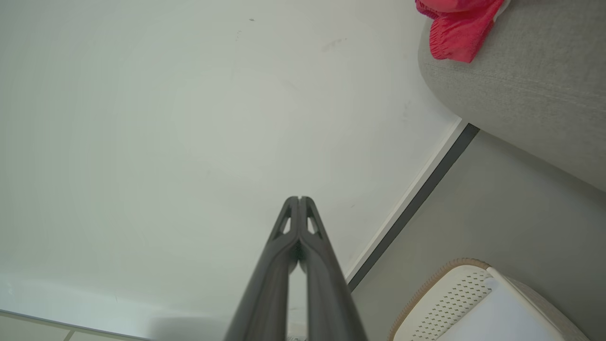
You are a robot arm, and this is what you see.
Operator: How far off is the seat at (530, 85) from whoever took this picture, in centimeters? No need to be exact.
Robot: Looks like 19 cm.
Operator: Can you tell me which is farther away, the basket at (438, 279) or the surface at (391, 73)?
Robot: Probably the surface at (391, 73).
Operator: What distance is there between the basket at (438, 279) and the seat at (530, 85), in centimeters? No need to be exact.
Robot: It's about 33 cm.
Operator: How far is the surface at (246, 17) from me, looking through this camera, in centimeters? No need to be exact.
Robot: Roughly 44 cm.
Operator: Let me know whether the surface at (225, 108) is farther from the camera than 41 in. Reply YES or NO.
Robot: NO.
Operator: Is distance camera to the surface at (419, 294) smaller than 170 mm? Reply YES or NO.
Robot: NO.
